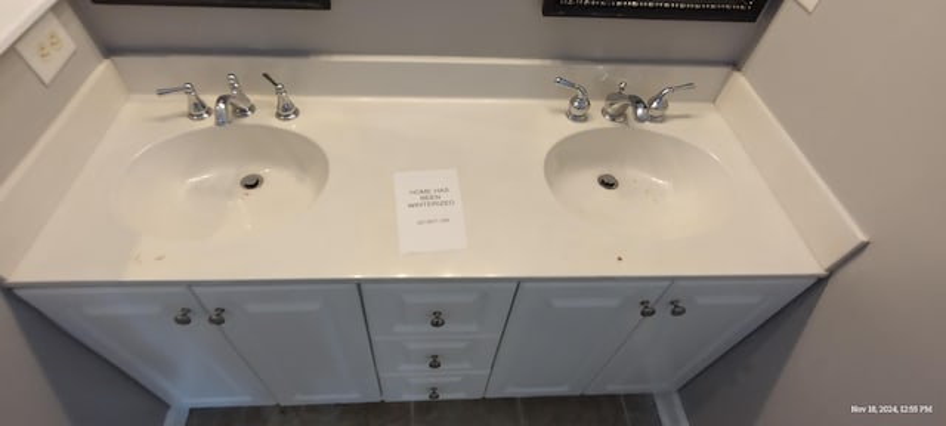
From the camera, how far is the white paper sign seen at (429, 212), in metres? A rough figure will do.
1.05 metres.
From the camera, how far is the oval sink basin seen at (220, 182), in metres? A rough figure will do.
1.26 metres.
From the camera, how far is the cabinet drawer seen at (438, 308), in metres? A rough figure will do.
1.08 metres.
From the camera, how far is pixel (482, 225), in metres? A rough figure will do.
1.03 metres.
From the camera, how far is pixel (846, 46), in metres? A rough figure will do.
1.00 metres.
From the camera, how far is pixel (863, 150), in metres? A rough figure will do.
0.97 metres.
